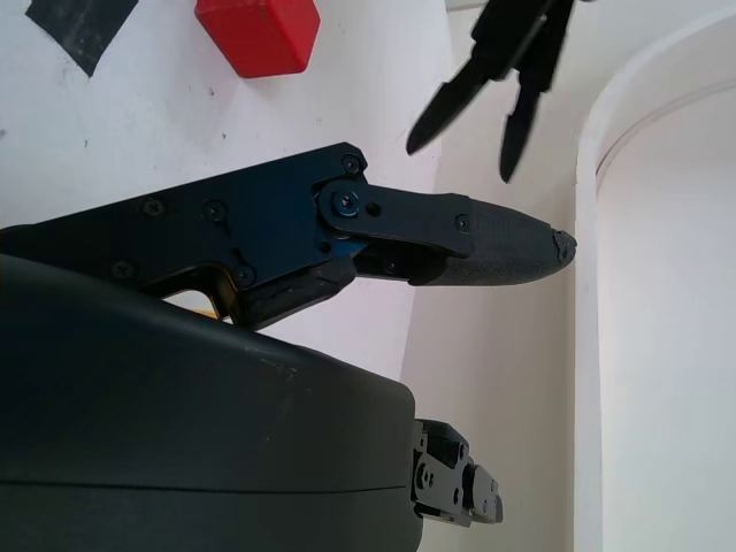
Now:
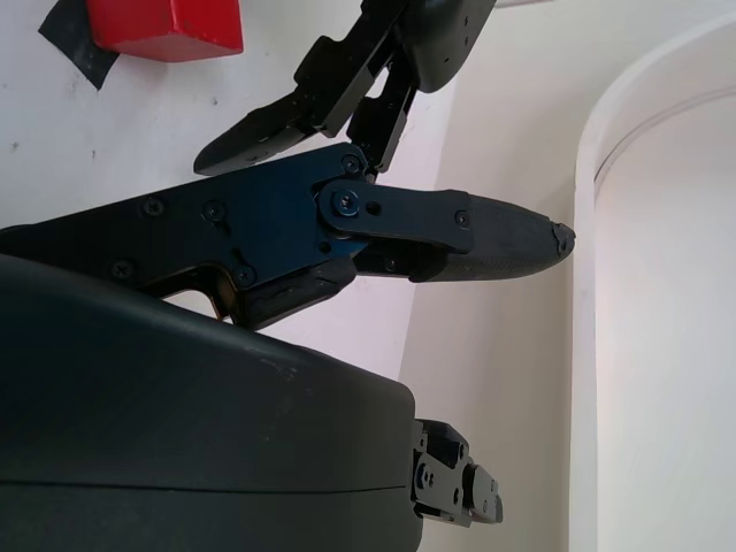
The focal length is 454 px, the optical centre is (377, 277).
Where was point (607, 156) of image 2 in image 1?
[608, 152]
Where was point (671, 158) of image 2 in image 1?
[672, 152]
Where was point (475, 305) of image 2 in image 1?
[476, 302]
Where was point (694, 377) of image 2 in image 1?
[697, 374]
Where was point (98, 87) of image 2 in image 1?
[89, 75]
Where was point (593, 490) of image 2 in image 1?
[598, 488]
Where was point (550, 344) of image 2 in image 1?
[552, 341]
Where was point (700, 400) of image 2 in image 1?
[704, 397]
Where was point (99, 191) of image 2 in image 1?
[93, 184]
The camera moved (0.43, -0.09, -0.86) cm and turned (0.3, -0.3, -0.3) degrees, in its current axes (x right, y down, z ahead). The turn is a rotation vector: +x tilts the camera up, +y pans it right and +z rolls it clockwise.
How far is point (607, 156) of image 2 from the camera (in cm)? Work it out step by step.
In image 1: (608, 152)
Lens distortion: small
With the camera's turn undone = (608, 152) rotated by (-0.3, 0.3, 0.3) degrees = (611, 155)
Disparity in x = 611 - 607 = 4 px, too small to triangulate
Depth by eye ~ 94.3 cm
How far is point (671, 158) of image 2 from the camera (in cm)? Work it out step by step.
In image 1: (672, 152)
Lens distortion: small
With the camera's turn undone = (672, 152) rotated by (-0.3, 0.3, 0.3) degrees = (676, 156)
Disparity in x = 676 - 671 = 5 px, too small to triangulate
Depth by eye ~ 90.2 cm
